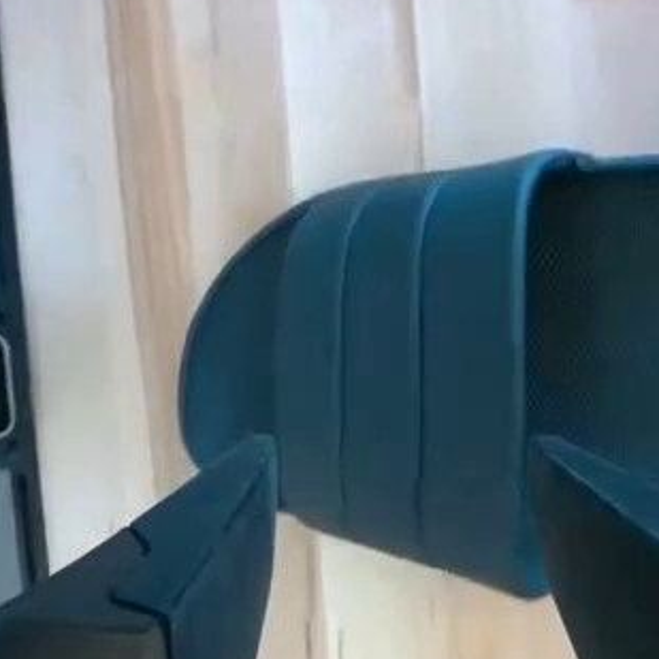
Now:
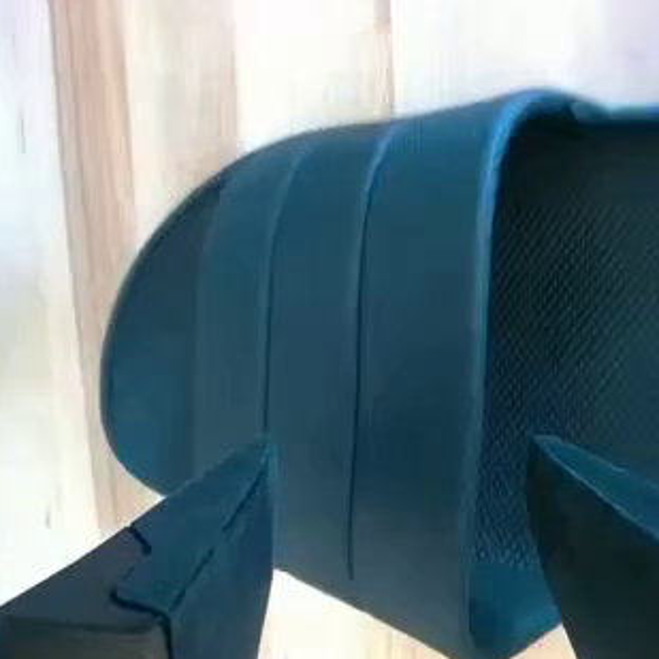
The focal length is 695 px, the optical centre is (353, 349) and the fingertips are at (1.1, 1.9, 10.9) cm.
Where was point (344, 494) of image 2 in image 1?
[412, 479]
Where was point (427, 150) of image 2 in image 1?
[469, 198]
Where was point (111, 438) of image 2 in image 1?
[188, 445]
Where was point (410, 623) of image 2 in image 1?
[473, 572]
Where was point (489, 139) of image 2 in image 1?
[519, 190]
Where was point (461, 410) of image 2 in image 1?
[509, 405]
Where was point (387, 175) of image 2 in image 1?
[436, 218]
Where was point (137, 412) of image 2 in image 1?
[216, 422]
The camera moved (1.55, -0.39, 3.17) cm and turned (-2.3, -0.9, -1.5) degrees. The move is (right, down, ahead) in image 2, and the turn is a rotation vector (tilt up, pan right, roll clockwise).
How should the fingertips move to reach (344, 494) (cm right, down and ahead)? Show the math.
Match in image 1: (412, 479)
Lens distortion: small
Corrected for the turn = (412, 479) rotated by (2.3, 0.9, 1.5) degrees = (420, 452)
Disparity in x = 420 - 344 = 76 px
Pixels from centre = 420 - 353 = 67 px
Depth = (focal length × move right - pixels from centre × move ahead) / disparity = (695 × 1.55 - 67 × 3.17) / 76 = (1077.25 - 212.39) / 76 = 864.86 / 76 = 11.4 cm
Right of the camera = (x - centre x) × depth / focal length = (344 - 353) × 11.4 / 695 = -0.1 cm
Down from the camera = (y - centre y) × depth / focal length = (494 - 349) × 11.4 / 695 = 2.4 cm
Offset = (right, down, depth) - fingertips = (-0.1, 2.4, 11.4) - (1.1, 1.9, 10.9) = (-1.2, 0.5, 0.5) cm
If I closed now, would that point be between the fingertips? yes
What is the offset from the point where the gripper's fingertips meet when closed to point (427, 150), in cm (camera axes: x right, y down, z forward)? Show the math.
Match in image 1: (469, 198)
Lens distortion: small
Corrected for the turn = (469, 198) rotated by (2.3, 0.9, 1.5) degrees = (486, 171)
Disparity in x = 486 - 427 = 59 px
Pixels from centre = 486 - 353 = 133 px
Depth = (focal length × move right - pixels from centre × move ahead) / disparity = (695 × 1.55 - 133 × 3.17) / 59 = (1077.25 - 421.61) / 59 = 655.64 / 59 = 11.1 cm
Right of the camera = (x - centre x) × depth / focal length = (427 - 353) × 11.1 / 695 = 1.2 cm
Down from the camera = (y - centre y) × depth / focal length = (150 - 349) × 11.1 / 695 = -3.2 cm
Offset = (right, down, depth) - fingertips = (1.2, -3.2, 11.1) - (1.1, 1.9, 10.9) = (0.1, -5.1, 0.2) cm
If I closed now, would that point be between the fingertips? no
